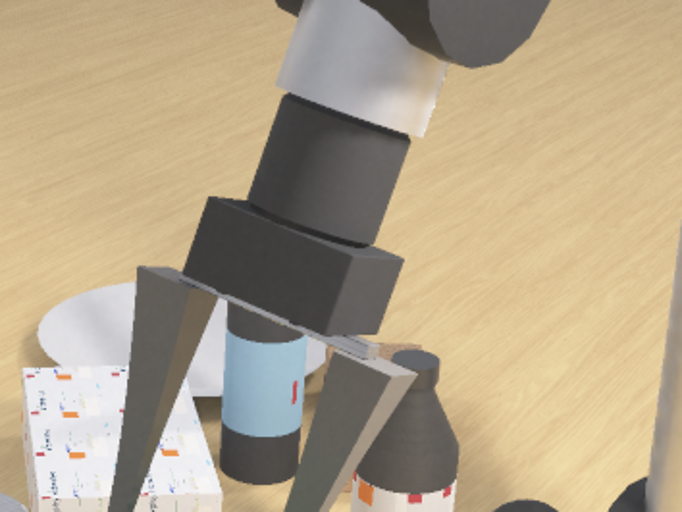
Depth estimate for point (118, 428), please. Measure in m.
~1.28 metres
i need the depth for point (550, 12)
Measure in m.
~2.90 metres
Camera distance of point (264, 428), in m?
~1.32 metres
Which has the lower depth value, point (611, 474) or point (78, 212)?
point (611, 474)
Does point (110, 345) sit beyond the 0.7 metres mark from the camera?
yes
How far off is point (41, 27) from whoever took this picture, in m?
~2.60 metres
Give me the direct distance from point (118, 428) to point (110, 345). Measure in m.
~0.27 metres
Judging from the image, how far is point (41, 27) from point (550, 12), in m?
~0.82 metres
